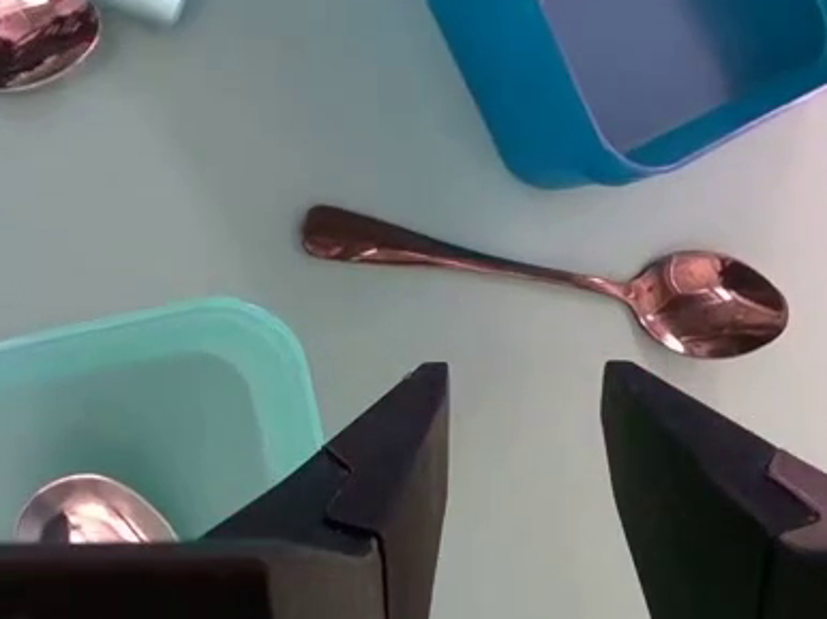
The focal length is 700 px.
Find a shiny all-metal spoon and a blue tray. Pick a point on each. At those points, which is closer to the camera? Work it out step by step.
Shiny all-metal spoon: at (82, 510), depth ≈ 17.8 cm
Blue tray: at (725, 3), depth ≈ 27.9 cm
Depths: 17.8 < 27.9
Closer: shiny all-metal spoon
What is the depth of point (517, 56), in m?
0.20
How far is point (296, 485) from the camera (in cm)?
6.7
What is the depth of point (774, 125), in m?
0.28
